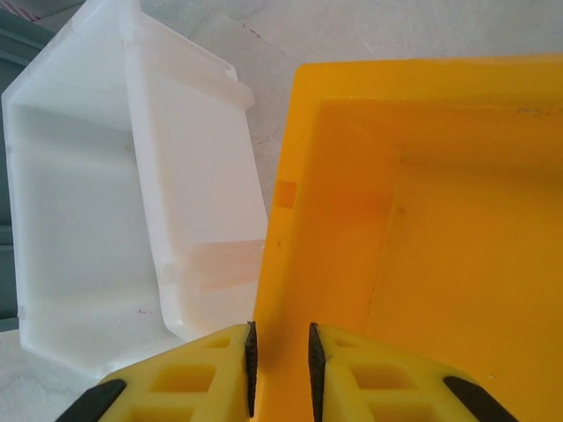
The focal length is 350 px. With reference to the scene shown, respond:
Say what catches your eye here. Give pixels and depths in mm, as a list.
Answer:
- orange-yellow bin (458, 229): 131 mm

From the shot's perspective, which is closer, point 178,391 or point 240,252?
point 178,391

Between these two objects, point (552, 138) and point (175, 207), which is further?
point (175, 207)

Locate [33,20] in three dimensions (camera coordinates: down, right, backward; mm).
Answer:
(-191, -243, -342)

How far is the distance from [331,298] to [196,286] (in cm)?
4.6

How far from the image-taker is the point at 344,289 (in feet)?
0.402

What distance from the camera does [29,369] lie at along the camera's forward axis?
33.1 centimetres

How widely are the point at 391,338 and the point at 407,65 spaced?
11.1 cm

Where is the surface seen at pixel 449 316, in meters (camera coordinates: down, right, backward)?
(0.040, 0.067, -0.133)

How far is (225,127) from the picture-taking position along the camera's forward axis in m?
0.167

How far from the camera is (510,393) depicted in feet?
0.402

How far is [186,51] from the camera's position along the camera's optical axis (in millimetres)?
150

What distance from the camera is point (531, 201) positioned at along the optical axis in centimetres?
11.9

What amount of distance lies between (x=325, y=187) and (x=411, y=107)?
31mm

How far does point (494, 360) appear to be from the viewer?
0.410ft

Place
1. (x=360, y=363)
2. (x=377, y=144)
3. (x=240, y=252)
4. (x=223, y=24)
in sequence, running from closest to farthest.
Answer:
(x=360, y=363), (x=377, y=144), (x=240, y=252), (x=223, y=24)

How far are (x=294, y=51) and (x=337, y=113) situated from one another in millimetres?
108

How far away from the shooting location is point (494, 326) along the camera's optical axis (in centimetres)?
12.5
